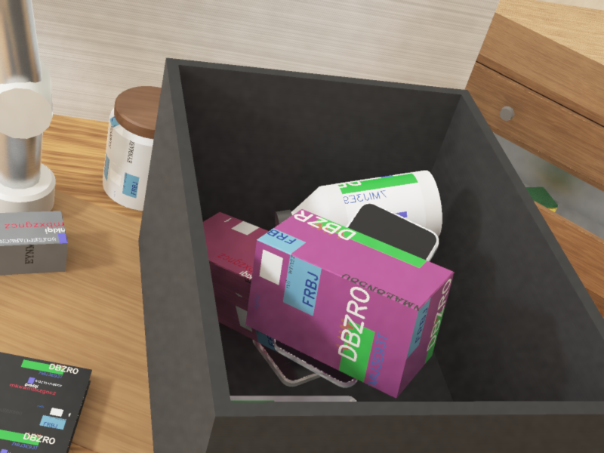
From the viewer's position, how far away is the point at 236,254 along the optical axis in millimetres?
804

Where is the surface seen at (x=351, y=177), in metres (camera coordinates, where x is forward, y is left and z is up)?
(0.923, -0.051, 0.050)

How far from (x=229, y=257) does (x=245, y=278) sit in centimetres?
3.9

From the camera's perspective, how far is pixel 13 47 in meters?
0.803

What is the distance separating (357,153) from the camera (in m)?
0.904

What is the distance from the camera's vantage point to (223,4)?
3.780 feet

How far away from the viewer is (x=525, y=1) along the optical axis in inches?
143.47

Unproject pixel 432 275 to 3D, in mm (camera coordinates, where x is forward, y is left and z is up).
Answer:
(640, -94, -35)

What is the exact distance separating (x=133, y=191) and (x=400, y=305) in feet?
1.436

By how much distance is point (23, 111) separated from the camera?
0.838m

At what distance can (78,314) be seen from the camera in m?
0.841

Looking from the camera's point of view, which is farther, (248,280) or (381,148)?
(381,148)

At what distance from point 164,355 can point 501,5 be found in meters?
3.139

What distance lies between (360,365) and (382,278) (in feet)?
0.220

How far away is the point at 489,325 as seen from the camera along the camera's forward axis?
0.801 meters

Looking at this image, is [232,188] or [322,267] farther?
[232,188]

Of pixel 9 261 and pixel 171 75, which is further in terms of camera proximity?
pixel 9 261

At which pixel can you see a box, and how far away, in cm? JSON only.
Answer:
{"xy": [347, 300], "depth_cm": 62.7}
